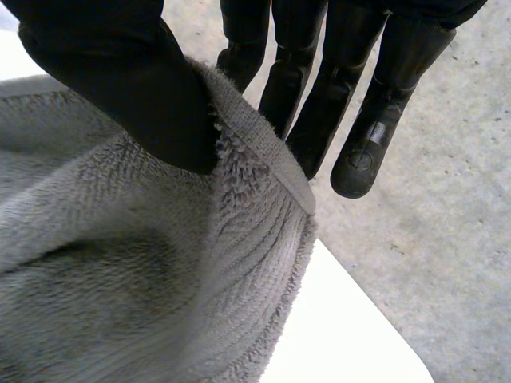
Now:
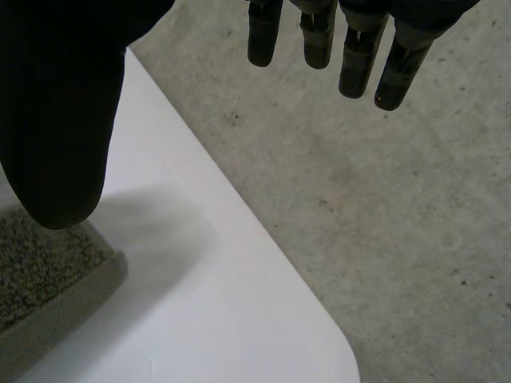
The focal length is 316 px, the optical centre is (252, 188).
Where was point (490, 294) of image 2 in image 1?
out of view
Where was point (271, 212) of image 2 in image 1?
[348, 255]
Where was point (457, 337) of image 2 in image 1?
out of view
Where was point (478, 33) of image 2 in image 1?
out of view
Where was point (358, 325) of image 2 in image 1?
[438, 356]
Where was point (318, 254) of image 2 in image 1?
[393, 291]
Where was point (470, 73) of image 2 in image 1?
out of view
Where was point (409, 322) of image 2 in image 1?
[491, 358]
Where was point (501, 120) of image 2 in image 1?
out of view
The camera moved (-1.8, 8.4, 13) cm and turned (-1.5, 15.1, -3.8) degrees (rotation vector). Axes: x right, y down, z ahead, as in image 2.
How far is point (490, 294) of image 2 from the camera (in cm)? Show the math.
Same point in image 1: out of view, so can't triangulate
Depth ≈ 48.8 cm
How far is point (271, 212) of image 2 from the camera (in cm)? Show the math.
Same point in image 1: (348, 255)
Lens distortion: small
Without the rotation = (348, 255) rotated by (1.5, -15.1, 3.8) degrees = (258, 247)
Disparity in y = 247 - 212 = 35 px
Pixels from centre = 247 - 188 = 59 px
Depth = (focal length × move down - pixels from centre × move ahead) / disparity = (316 × 8.4 - 59 × 13) / 35 = (2654.4 - 767) / 35 = 1887.4 / 35 = 53.9 cm
